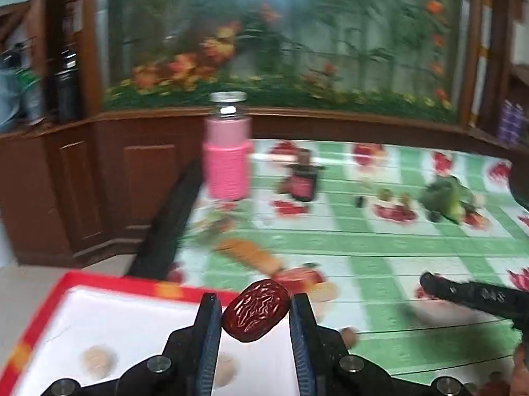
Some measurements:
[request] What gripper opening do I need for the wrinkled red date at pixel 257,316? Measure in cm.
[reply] Around 1.7cm, I'd say.
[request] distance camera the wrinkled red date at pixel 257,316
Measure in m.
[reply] Looks like 0.112m.
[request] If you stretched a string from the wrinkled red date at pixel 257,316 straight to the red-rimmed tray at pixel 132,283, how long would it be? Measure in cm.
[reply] 25.6cm or so.
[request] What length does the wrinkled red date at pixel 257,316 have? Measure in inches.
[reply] Around 1.0in, longest side.
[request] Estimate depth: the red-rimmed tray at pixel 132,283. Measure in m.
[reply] 0.328m, roughly.
